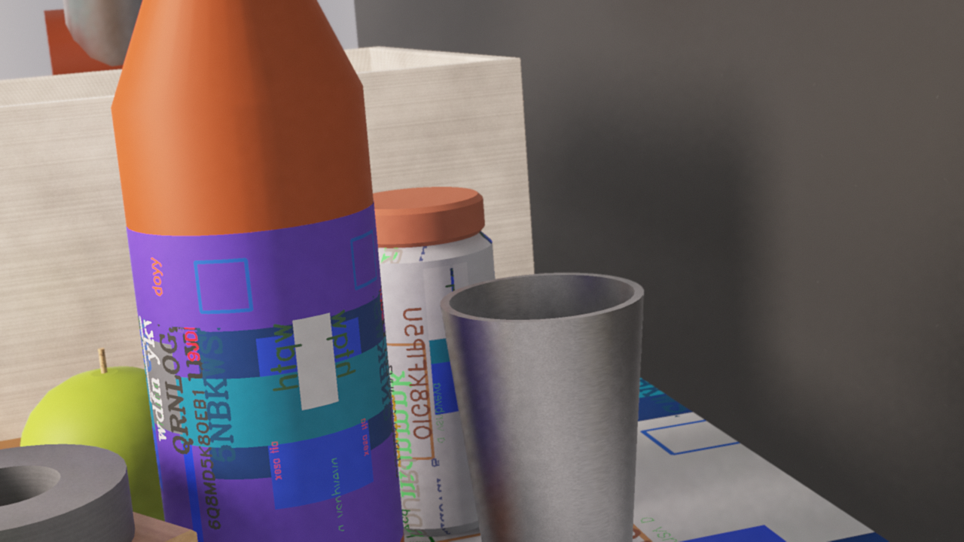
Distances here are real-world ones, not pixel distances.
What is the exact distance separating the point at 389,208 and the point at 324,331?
0.121 metres

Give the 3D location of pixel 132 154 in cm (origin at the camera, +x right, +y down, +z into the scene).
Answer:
(-10.1, -3.4, 38.3)

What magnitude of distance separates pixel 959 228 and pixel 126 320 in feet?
1.425

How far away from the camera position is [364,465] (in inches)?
15.99

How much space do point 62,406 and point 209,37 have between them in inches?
8.37

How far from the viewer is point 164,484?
41.2cm

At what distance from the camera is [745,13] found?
871 millimetres

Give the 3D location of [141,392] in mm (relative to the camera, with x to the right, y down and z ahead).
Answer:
(-136, 49, 531)

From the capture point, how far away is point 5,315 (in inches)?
26.58

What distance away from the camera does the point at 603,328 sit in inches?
16.22

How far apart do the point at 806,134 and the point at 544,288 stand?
39.9cm

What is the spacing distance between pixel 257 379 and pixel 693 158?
0.641 metres

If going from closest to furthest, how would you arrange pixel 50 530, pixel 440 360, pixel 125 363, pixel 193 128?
1. pixel 50 530
2. pixel 193 128
3. pixel 440 360
4. pixel 125 363

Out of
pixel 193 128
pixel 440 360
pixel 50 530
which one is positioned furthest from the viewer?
pixel 440 360

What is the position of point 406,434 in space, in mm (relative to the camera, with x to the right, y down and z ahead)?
(-29, 64, 515)

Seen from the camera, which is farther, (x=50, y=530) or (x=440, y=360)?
(x=440, y=360)

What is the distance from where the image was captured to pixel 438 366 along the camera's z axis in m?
0.508

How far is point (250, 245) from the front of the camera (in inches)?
14.83

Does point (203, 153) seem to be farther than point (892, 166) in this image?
No

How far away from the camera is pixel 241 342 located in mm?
382

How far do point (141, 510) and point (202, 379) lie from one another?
0.518ft

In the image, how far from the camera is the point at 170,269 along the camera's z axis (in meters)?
0.383

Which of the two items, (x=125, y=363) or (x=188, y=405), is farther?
(x=125, y=363)
